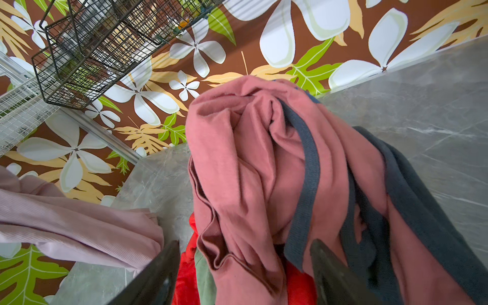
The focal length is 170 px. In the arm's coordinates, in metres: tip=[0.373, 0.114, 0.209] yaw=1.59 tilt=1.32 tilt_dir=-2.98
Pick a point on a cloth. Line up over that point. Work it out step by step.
Cloth: at (77, 230)
Where the gripper would land: (299, 288)
Error right in the image ≈ -0.333 m
Error up in the image ≈ 0.094 m
Image right, in the arm's axes = (cos(yaw), sin(yaw)) = (cos(1.59), sin(1.59)) = (-0.019, 1.000)
Image up, in the arm's axes = (-sin(yaw), cos(yaw)) = (-1.000, -0.019)
Move = error right × image right + error up × image up = -0.333 × (-0.019, 1.000) + 0.094 × (-1.000, -0.019) = (-0.088, -0.335) m
Goal = tip + move = (0.373, 0.114) + (-0.088, -0.335) = (0.285, -0.221) m
Distance to move = √((-0.088)² + (-0.335)²) = 0.346 m
Lined up to begin with (within 0.02 m)? 0.346 ≥ 0.02, so no
